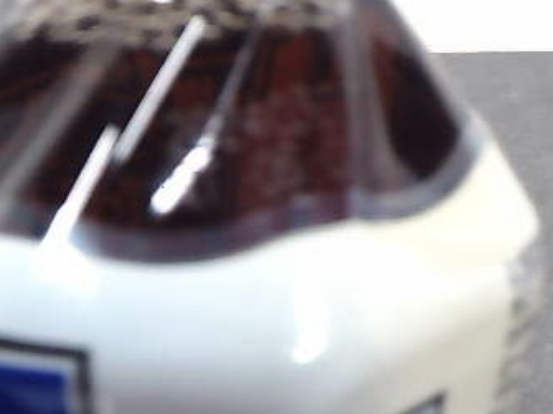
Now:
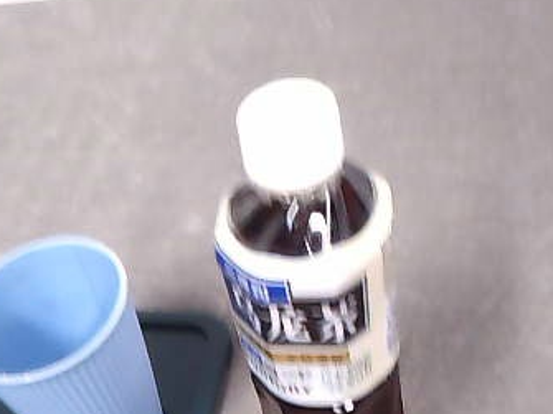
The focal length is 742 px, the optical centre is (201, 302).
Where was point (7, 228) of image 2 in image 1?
out of view
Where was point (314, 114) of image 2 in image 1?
out of view
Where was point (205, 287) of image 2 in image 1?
out of view
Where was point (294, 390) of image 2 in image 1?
out of view
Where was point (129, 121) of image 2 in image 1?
out of view
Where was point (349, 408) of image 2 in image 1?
out of view
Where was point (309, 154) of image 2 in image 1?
out of view
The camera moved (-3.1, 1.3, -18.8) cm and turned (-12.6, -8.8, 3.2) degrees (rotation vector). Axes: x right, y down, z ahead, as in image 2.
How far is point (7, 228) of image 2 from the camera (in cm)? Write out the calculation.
In image 1: out of view, so can't triangulate
Depth by eye: about 53.9 cm
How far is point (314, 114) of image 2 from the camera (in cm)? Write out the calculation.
In image 1: out of view, so can't triangulate
Depth by eye: about 21.7 cm
